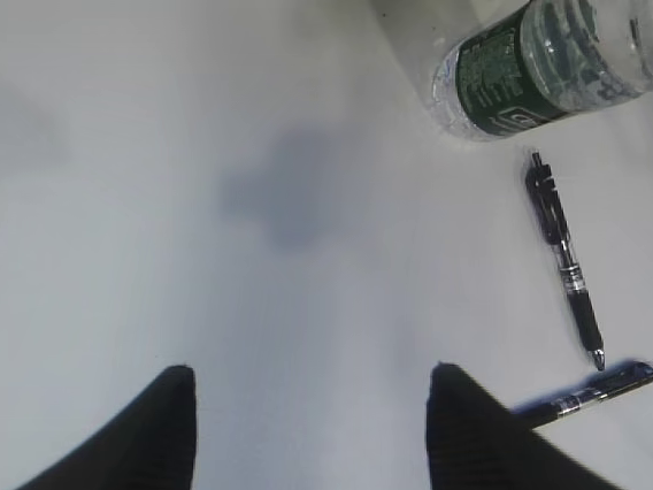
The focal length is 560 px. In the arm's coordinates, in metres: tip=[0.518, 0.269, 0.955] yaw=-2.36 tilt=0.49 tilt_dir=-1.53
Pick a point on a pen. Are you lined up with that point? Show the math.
Pen: pixel (540, 184)
Going straight down, the gripper lands at: (191, 314)
Error right in the picture: about 0.213 m
Error up in the picture: about 0.076 m
Picture right, in the arm's axes = (cos(yaw), sin(yaw)) = (cos(-2.36), sin(-2.36)) = (-0.710, -0.704)
Picture up, in the arm's axes = (-sin(yaw), cos(yaw)) = (0.704, -0.710)
Move = error right * picture right + error up * picture up = 0.213 * (-0.710, -0.704) + 0.076 * (0.704, -0.710) = (-0.098, -0.204) m
Target = tip + move = (0.518, 0.269) + (-0.098, -0.204) = (0.420, 0.065) m
Distance to move = sqrt((-0.098)^2 + (-0.204)^2) = 0.226 m
Lined up (within 0.02 m)? 0.226 >= 0.02, so no
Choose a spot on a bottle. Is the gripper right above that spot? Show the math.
Bottle: pixel (561, 58)
Going straight down, the gripper lands at: (191, 314)
Error right in the picture: about 0.145 m
Error up in the picture: about 0.117 m
Picture right, in the arm's axes = (cos(yaw), sin(yaw)) = (cos(-2.36), sin(-2.36)) = (-0.710, -0.704)
Picture up, in the arm's axes = (-sin(yaw), cos(yaw)) = (0.704, -0.710)
Move = error right * picture right + error up * picture up = 0.145 * (-0.710, -0.704) + 0.117 * (0.704, -0.710) = (-0.021, -0.185) m
Target = tip + move = (0.518, 0.269) + (-0.021, -0.185) = (0.497, 0.084) m
Distance to move = sqrt((-0.021)^2 + (-0.185)^2) = 0.186 m
Lined up (within 0.02 m)? 0.186 >= 0.02, so no
